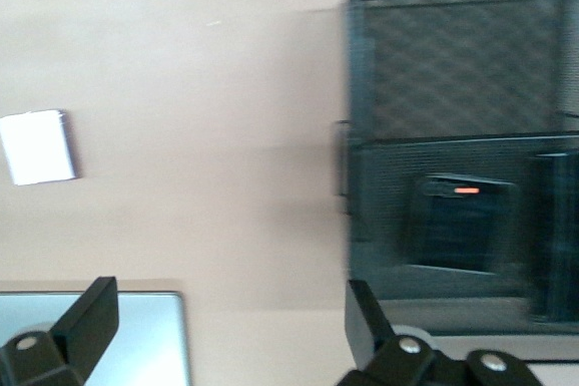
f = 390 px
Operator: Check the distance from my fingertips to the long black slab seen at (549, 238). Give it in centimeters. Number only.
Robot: 30.1
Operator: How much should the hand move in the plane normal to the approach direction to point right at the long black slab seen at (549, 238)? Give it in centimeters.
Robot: right 25.6; down 3.5
